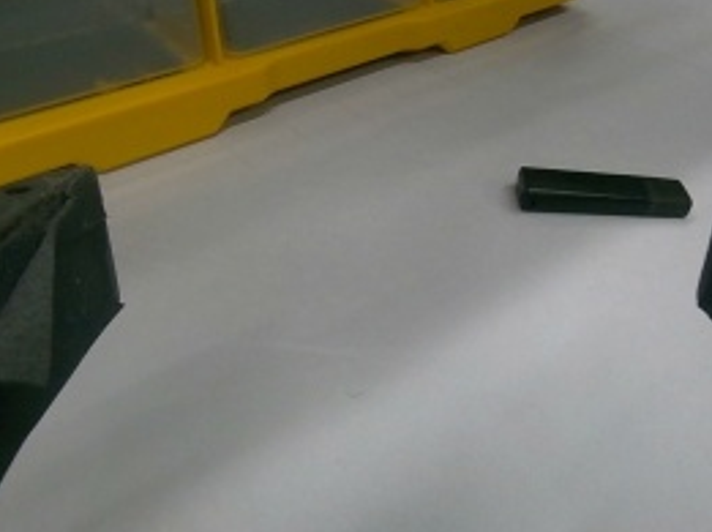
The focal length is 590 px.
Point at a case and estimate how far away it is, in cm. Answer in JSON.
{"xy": [143, 102], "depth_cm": 22.5}
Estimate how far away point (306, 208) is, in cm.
21.7
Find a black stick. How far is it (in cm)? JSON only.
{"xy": [601, 189], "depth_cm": 21.7}
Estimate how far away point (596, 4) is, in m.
0.397
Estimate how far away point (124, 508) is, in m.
0.131
